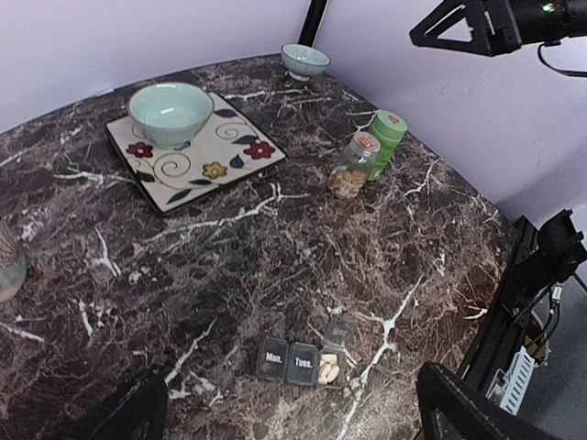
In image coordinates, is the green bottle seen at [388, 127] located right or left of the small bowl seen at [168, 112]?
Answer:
Right
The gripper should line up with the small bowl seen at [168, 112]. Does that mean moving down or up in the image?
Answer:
Up
